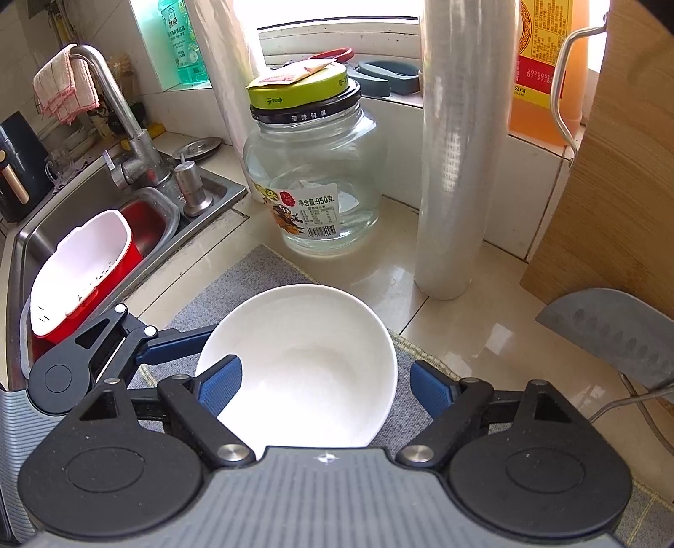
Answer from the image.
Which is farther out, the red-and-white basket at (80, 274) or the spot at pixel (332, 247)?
red-and-white basket at (80, 274)
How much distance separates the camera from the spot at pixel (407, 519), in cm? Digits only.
3.6
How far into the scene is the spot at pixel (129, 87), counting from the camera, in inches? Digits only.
20.4
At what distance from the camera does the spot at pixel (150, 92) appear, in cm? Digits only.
51.1
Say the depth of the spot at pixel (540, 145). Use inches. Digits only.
6.4
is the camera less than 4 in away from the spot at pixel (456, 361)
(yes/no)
No.
